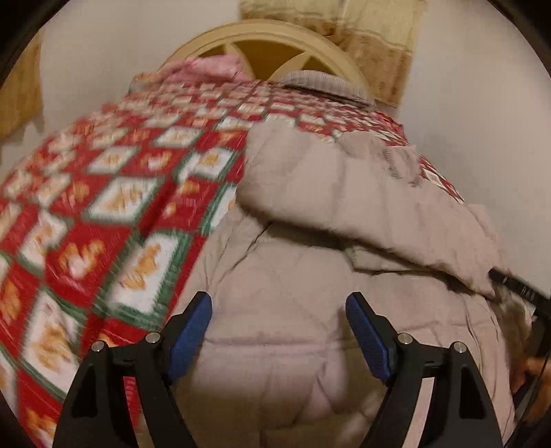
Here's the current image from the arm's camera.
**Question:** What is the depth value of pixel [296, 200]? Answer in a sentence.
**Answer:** Pixel [296, 200] is at a depth of 14.5cm.

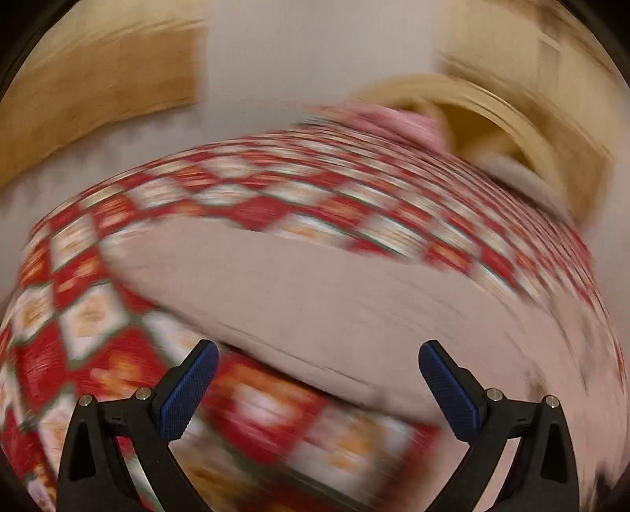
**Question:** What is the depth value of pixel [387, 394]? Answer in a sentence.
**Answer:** Pixel [387, 394] is at a depth of 14.6cm.

